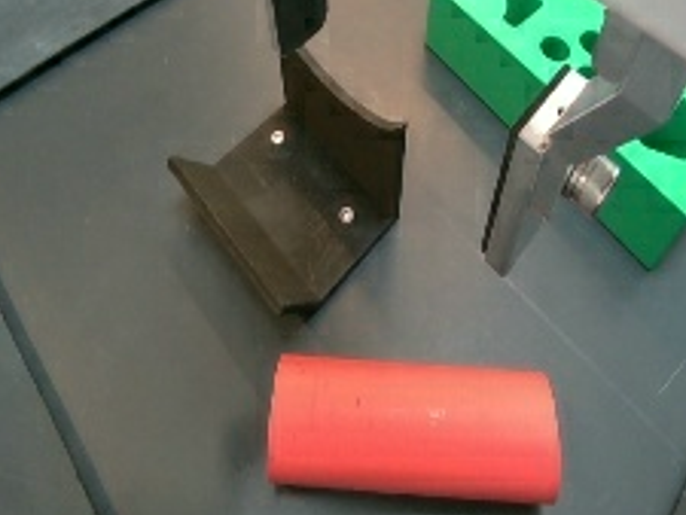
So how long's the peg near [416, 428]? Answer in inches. My estimate is 5.9 in.
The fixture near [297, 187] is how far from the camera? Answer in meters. Somewhere near 0.347 m.
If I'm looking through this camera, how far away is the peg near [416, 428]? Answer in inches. About 9.6 in.
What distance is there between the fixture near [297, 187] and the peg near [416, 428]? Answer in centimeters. 16.1 cm
